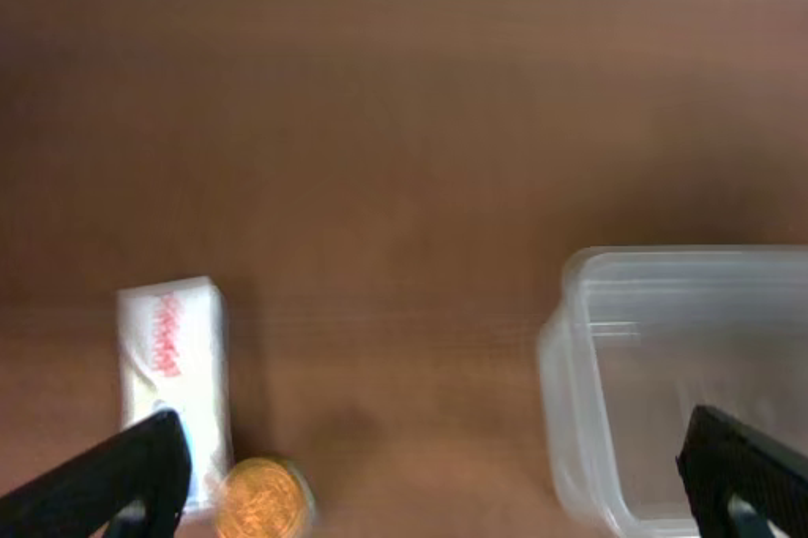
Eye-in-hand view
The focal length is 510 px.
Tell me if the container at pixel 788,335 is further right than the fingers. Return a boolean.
true
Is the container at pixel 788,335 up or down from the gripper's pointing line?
Shift down.
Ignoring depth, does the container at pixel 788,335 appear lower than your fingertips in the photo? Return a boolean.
False.
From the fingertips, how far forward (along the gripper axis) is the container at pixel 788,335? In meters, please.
About 0.230 m, forward only.
